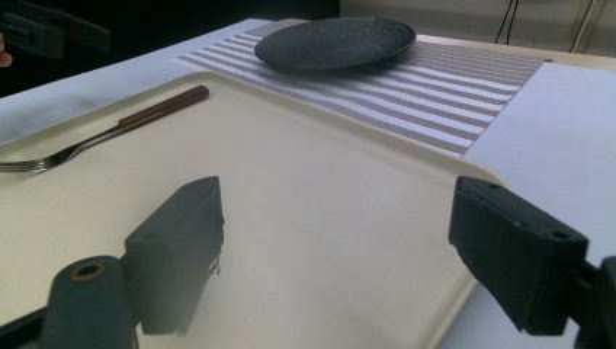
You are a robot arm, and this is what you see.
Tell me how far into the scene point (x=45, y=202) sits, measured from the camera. 0.237 meters.
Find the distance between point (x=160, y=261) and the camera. 0.064 meters.
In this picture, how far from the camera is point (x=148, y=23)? 0.778 meters.
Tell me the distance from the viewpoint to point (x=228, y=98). 0.346 meters.
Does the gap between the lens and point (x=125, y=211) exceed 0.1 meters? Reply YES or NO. YES.
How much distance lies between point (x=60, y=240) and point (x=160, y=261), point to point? 0.194 meters.
